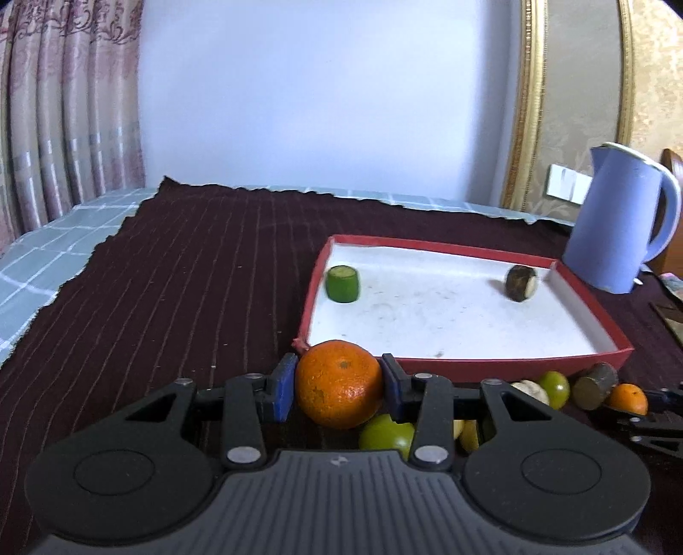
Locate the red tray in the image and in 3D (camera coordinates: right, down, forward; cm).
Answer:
(465,366), at (9.1, 6.0, 21.2)

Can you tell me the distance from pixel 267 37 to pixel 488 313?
944 millimetres

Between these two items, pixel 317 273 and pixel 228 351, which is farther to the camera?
pixel 317 273

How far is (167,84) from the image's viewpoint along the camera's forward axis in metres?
0.815

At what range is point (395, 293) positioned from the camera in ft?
1.098

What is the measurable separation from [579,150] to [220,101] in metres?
1.083

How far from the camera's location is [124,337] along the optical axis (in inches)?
9.53

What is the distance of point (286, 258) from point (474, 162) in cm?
72.3

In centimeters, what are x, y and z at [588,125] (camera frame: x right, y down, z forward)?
(70.0, -44.5, 60.4)

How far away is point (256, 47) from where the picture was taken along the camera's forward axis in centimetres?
74.4

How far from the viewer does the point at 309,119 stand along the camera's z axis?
84.9 centimetres

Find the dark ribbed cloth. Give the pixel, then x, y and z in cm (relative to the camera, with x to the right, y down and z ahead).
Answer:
(170, 278), at (-19.2, -0.7, 33.0)

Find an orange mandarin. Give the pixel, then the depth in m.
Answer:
[339,384], 0.121 m

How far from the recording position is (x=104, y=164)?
2.721 feet

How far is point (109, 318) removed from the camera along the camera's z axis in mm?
259

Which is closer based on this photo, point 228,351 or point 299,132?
point 228,351

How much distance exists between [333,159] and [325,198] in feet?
1.201

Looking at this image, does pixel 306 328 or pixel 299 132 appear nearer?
pixel 306 328

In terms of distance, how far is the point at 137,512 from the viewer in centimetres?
3.7

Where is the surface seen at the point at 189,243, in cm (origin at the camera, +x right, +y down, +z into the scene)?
(-20.6, -5.6, 40.8)
